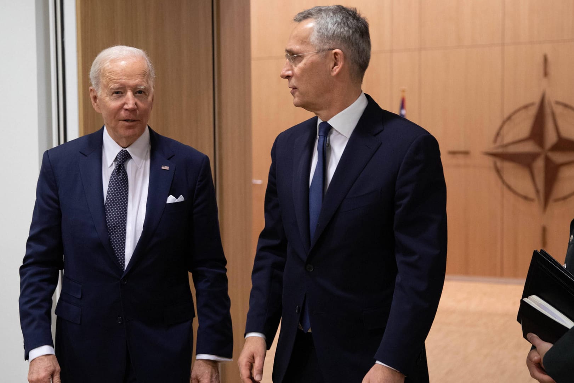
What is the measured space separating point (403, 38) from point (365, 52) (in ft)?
21.8

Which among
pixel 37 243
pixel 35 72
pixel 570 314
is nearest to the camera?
pixel 570 314

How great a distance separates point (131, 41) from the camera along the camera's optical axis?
2.99 meters

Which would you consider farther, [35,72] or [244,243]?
[244,243]

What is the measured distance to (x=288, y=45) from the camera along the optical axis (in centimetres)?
192

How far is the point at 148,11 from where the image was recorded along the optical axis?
3.12 meters

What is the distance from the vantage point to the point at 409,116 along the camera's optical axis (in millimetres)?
8320

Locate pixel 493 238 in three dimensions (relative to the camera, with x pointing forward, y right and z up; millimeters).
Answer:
(8008, 2525, -577)

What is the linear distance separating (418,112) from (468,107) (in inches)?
23.8

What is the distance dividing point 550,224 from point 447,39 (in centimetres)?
257

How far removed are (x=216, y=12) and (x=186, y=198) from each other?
1866 mm

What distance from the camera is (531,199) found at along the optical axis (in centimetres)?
782

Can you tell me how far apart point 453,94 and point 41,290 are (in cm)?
686

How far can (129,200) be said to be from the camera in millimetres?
2064

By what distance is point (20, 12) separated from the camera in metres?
2.63

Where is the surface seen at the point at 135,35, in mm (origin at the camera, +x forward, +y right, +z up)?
(3023, -699, 719)

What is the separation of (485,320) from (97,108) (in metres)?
5.11

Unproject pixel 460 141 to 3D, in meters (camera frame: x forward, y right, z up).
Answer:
(8.09, 2.15, 0.62)

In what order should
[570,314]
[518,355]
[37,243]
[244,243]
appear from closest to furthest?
[570,314], [37,243], [244,243], [518,355]

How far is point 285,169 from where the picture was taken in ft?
6.46

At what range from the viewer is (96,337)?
79.9 inches

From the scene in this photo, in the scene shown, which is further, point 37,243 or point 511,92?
point 511,92

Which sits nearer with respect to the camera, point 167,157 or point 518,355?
point 167,157
